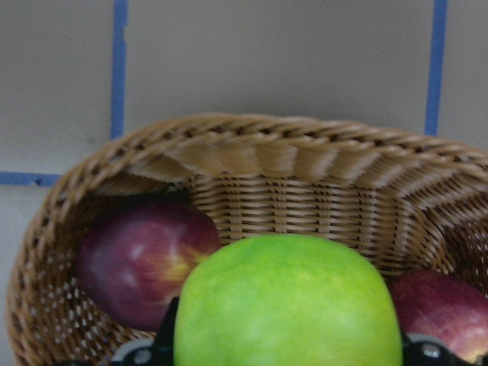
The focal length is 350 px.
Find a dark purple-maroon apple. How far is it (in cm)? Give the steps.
Position in the image: (136, 257)
Edge pixels: (101, 308), (182, 203)
Size in pixels = √((182 - 101)² + (308 - 203)²) = 133 px
True size ≈ 7.8 cm
Distance = focal length × true size / size in pixels = 350 × 7.8 / 133 = 20.5 cm
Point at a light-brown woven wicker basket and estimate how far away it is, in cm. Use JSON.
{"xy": [397, 194], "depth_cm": 25.6}
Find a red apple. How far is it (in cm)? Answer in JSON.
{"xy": [438, 305], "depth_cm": 21.7}
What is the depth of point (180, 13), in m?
0.259
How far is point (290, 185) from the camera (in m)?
0.255
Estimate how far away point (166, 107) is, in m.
0.264
